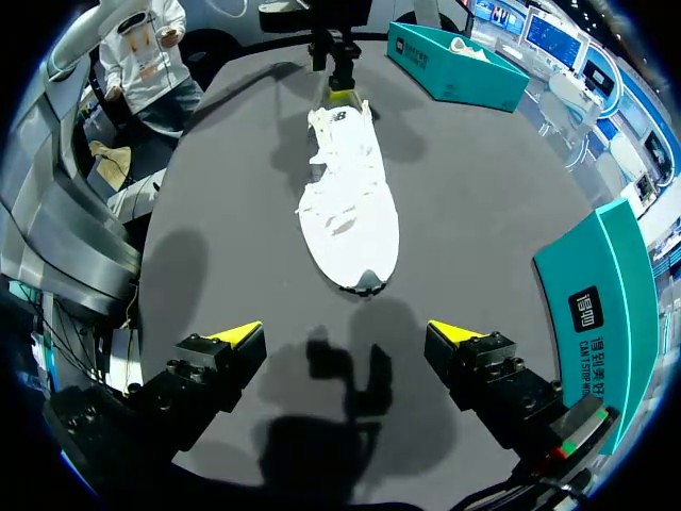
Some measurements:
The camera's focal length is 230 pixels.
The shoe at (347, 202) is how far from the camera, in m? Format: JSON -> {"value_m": 0.224}
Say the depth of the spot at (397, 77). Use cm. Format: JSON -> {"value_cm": 48.1}
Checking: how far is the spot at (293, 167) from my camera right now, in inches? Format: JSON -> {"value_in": 12.8}
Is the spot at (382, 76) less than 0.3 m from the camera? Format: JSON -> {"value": false}
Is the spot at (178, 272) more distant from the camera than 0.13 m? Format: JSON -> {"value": true}
